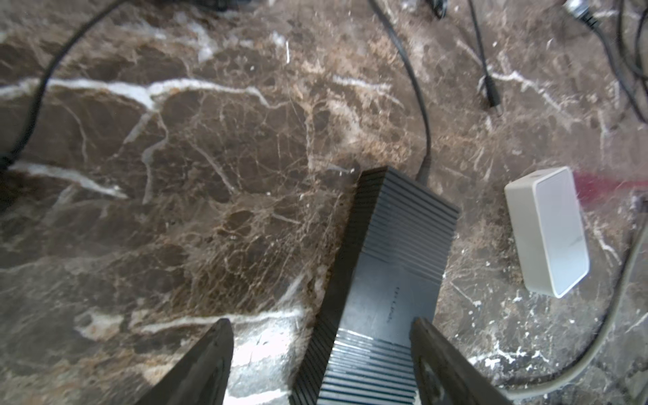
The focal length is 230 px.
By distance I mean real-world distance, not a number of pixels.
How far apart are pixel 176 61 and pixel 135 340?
0.131m

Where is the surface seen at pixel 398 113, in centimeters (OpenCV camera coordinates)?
(5.9, -6.3, 17.2)

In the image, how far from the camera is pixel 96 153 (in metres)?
0.104

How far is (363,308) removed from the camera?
0.407 ft

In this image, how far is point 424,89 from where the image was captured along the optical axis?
0.183 metres

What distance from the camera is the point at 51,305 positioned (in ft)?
0.318

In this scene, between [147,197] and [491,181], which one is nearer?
[147,197]

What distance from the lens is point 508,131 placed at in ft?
0.729

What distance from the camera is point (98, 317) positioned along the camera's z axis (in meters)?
0.102

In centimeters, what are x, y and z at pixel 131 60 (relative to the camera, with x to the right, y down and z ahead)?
(-9.3, -6.5, 11.1)

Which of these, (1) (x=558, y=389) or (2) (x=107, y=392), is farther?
(1) (x=558, y=389)

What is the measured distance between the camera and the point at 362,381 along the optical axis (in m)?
0.122

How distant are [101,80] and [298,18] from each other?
0.112 metres

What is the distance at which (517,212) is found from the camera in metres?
0.211

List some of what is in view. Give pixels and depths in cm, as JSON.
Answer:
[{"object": "switch", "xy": [396, 245], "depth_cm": 13.4}, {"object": "white box", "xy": [547, 232], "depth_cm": 20.1}]

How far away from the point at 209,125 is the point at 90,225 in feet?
0.226

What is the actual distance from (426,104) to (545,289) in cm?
19.3

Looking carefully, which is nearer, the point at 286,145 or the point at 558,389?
the point at 286,145
